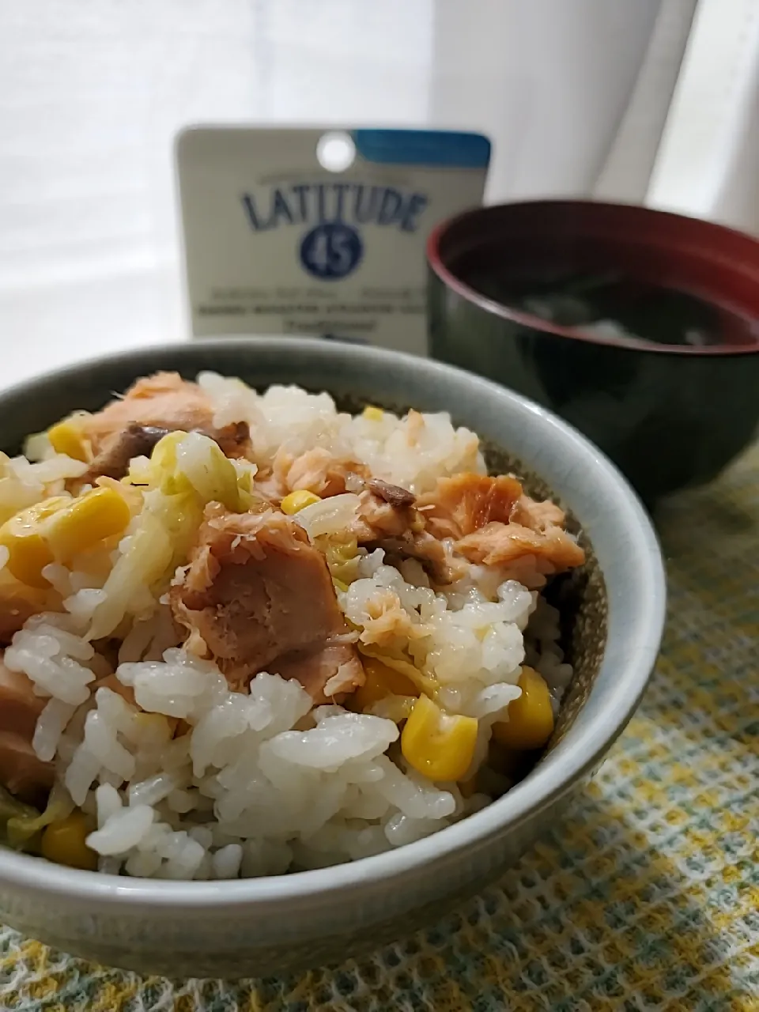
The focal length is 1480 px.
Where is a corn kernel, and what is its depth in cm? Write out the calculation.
Location: (527, 715)
Edges: (517, 748), (539, 675)
Span in the image = sqrt((539 - 517)^2 + (748 - 675)^2) = 76 px
True span: about 1.2 cm
Distance = focal length * true span / span in the image = 1480 * 1.2 / 76 = 23.4 cm
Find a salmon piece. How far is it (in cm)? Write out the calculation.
Location: (266, 602)
Edges: (201, 530), (342, 689)
Span in the image = sqrt((342 - 201)^2 + (689 - 530)^2) = 213 px
True span: about 3.3 cm
Distance = focal length * true span / span in the image = 1480 * 3.3 / 213 = 22.9 cm
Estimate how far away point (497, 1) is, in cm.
34.4
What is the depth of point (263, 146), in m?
0.320
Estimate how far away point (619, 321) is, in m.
0.329
